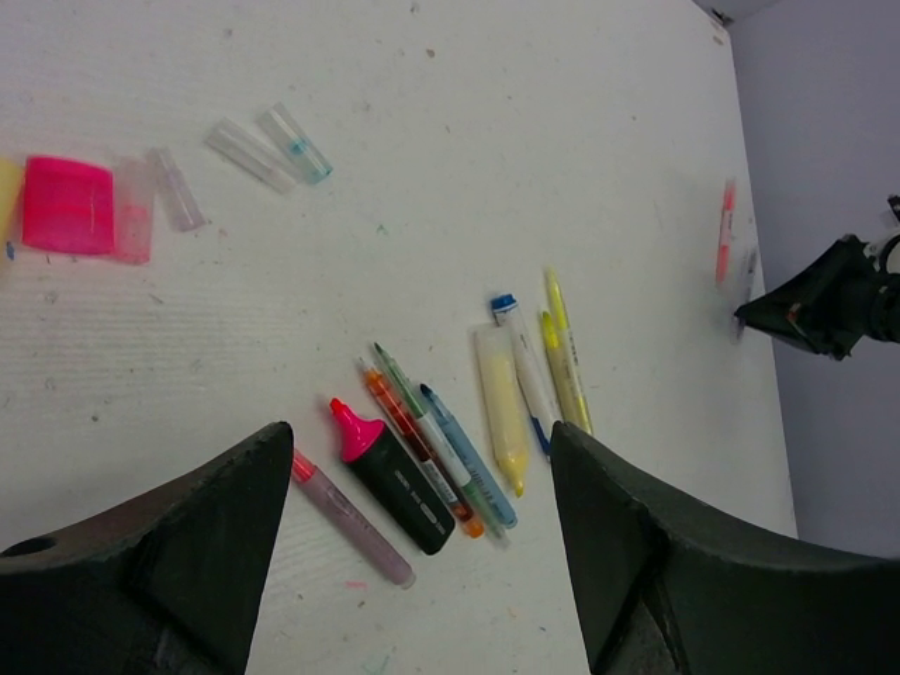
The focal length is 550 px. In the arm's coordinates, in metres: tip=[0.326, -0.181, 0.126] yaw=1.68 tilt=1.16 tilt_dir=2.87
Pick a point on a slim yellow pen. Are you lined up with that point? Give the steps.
Slim yellow pen: at (577, 390)
Where the gripper would land if lowered straight down: (260, 434)
Error right in the picture ~ 0.217 m
Error up in the picture ~ 0.032 m
Picture right, in the arm's axes = (cos(yaw), sin(yaw)) = (cos(1.68), sin(1.68)) = (-0.109, 0.994)
Picture up, in the arm's axes = (-sin(yaw), cos(yaw)) = (-0.994, -0.109)
Move = error right * picture right + error up * picture up = 0.217 * (-0.109, 0.994) + 0.032 * (-0.994, -0.109) = (-0.055, 0.212) m
Goal = tip + move = (0.326, -0.181) + (-0.055, 0.212) = (0.271, 0.031) m
Distance to move = sqrt((-0.055)**2 + 0.212**2) = 0.219 m
Lined up (within 0.02 m)? 0.219 >= 0.02, so no
